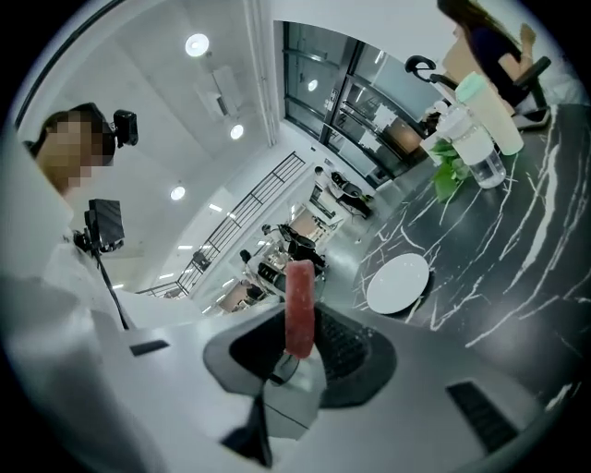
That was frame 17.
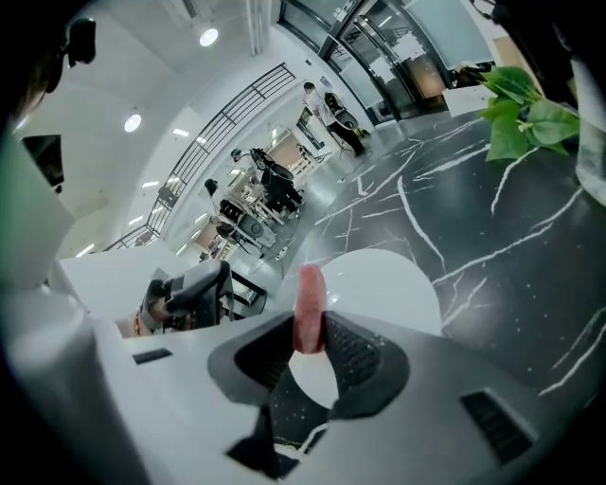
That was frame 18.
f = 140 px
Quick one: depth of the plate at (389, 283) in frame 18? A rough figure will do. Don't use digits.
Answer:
Twelve centimetres.
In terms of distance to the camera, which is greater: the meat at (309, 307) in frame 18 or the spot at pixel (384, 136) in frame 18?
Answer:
The spot at pixel (384, 136) in frame 18.
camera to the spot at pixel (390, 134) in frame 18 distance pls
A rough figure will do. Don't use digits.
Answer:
Two hundred thirty-five centimetres.
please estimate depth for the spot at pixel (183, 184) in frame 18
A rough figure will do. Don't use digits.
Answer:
Three hundred sixty-one centimetres.
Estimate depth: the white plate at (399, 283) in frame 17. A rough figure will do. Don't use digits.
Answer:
Twenty-six centimetres.
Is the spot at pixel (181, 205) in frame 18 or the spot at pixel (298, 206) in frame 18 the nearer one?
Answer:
The spot at pixel (298, 206) in frame 18.
